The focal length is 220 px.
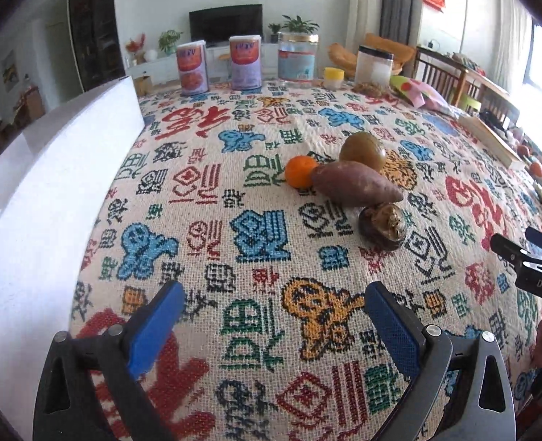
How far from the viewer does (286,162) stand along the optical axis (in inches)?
9.43

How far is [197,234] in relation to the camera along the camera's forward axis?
177 millimetres

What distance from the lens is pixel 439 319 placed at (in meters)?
0.122

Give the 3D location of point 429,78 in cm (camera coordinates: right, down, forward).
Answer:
(155.2, -138.6, 144.9)

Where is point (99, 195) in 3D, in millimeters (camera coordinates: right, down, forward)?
(-191, -27, 195)

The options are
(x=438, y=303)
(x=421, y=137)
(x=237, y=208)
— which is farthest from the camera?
(x=421, y=137)

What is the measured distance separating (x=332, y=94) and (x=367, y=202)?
0.340 m

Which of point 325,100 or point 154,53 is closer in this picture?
point 325,100

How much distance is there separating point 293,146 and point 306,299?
18.5 centimetres

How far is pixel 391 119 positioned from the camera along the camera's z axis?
338 mm

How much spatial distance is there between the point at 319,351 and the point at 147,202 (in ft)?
0.661

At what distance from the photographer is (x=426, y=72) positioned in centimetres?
144.4

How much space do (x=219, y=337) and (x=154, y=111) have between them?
0.427m

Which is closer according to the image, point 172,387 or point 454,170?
point 172,387

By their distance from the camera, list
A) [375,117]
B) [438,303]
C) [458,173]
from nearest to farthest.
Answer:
[438,303] → [458,173] → [375,117]

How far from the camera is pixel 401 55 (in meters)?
1.466

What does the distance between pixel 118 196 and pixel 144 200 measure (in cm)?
4.3

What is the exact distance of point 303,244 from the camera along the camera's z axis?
172mm

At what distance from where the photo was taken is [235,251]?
16.7 cm

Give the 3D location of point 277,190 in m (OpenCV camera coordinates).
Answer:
(0.006, -0.028, 0.209)

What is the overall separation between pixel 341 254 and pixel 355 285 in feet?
0.089

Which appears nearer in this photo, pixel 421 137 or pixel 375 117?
pixel 421 137

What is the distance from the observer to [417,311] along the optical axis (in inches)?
5.09
